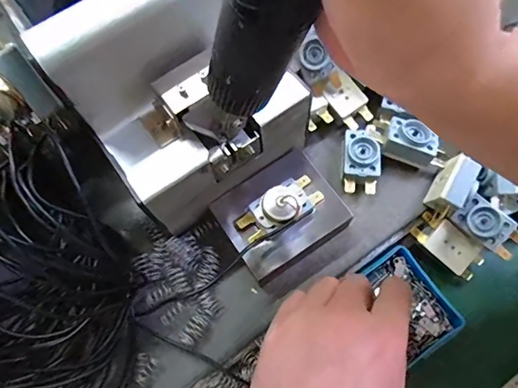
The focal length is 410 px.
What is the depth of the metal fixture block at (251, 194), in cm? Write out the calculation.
Edges: (234, 246), (328, 183)
Actual size ≈ 8.3 cm
Apparent size = √((328 - 234)² + (246 - 183)²) = 113 px
Distance = focal length · actual size / apparent size = 410 · 8.3 / 113 = 30.1 cm
